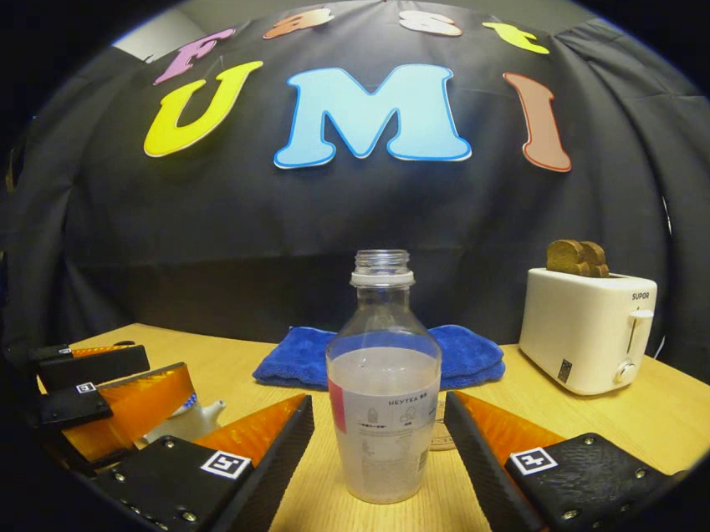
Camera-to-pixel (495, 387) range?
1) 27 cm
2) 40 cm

1

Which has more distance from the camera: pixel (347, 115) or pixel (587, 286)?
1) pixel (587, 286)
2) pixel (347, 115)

2

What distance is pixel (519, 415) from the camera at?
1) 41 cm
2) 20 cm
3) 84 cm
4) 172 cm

2

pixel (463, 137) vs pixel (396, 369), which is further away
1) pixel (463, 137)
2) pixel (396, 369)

1

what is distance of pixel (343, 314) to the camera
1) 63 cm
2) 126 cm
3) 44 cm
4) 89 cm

3

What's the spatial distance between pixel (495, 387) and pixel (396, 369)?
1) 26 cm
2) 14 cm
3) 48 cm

1

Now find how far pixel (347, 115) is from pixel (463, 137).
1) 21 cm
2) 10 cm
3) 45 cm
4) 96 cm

1

